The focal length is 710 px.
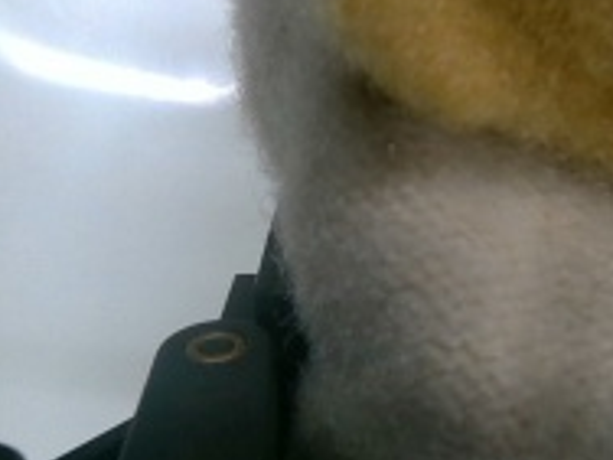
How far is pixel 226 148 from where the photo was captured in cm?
22.9

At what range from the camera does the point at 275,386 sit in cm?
7.4

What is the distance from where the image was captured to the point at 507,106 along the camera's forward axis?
0.188ft

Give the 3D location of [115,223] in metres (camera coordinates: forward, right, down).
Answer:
(0.220, -0.057, -0.002)

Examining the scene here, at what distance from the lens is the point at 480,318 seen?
56mm

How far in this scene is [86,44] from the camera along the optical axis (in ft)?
0.75

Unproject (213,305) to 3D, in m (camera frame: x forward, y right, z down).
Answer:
(0.219, -0.028, 0.023)

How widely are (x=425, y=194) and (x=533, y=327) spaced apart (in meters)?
0.01

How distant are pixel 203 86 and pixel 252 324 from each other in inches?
6.26

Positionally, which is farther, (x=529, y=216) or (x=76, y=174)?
(x=76, y=174)

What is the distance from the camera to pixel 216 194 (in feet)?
0.74

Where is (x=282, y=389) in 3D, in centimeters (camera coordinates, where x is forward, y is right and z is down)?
(7.6, -0.2, 1.7)

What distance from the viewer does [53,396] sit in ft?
0.68

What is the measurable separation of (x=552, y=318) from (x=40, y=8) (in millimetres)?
213

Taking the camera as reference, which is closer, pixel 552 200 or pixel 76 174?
pixel 552 200

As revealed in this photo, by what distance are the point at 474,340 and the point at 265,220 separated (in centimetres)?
17.2

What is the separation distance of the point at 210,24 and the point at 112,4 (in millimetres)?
30

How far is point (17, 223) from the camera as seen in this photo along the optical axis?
21.6cm

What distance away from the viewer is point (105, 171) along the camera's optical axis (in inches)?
8.75

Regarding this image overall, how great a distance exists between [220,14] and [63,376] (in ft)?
0.40

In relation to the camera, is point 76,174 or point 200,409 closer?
point 200,409
